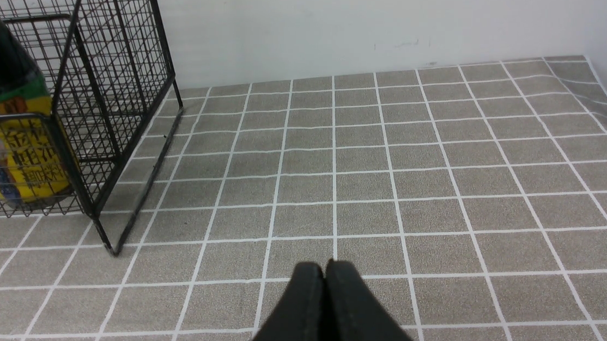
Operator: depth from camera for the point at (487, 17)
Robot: 0.540 meters.
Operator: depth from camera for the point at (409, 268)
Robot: 0.325 meters.
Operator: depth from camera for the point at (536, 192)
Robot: 0.375 meters.
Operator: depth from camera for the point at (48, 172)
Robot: 0.350 meters.
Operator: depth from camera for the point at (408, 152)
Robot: 0.438 meters.
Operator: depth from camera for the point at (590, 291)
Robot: 0.295 meters.
